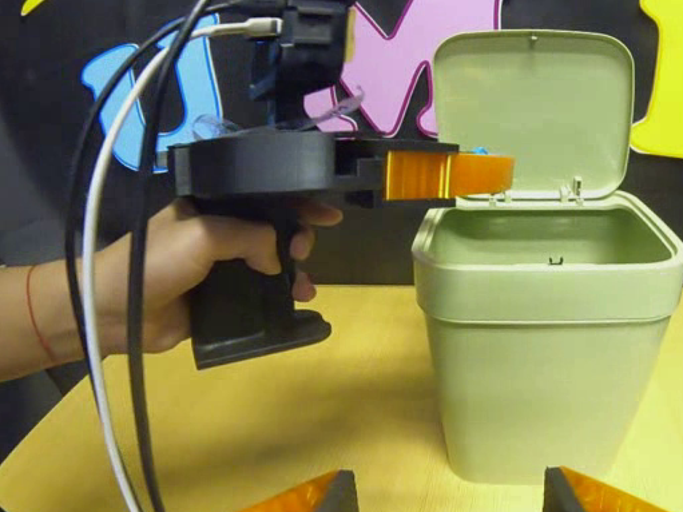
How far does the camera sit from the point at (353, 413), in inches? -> 20.0
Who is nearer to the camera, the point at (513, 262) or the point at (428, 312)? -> point at (428, 312)
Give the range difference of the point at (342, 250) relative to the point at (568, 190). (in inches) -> 16.1
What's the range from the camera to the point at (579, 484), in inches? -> 4.2
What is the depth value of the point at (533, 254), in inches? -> 17.5
